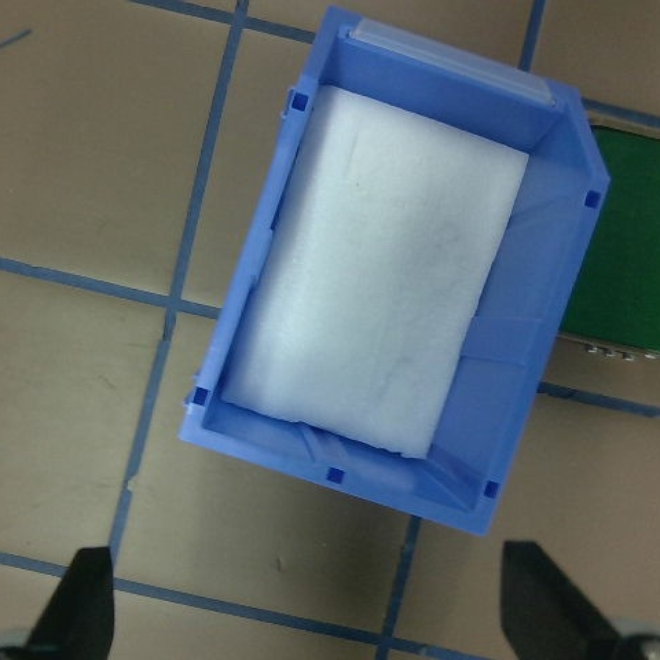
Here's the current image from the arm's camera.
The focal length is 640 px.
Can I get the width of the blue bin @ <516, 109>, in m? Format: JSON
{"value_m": 0.198}
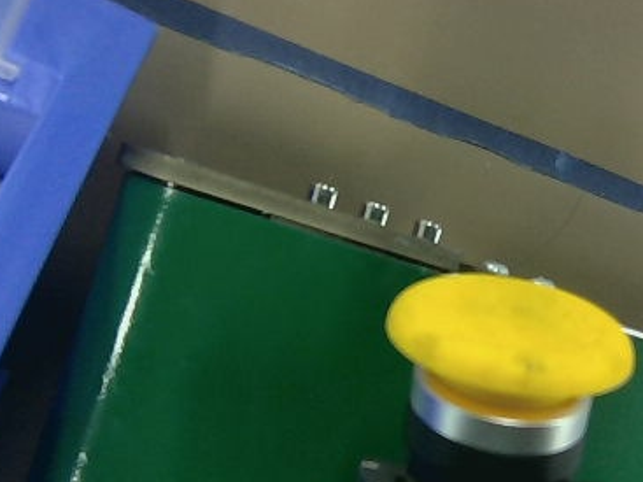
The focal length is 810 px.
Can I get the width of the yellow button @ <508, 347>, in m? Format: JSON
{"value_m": 0.044}
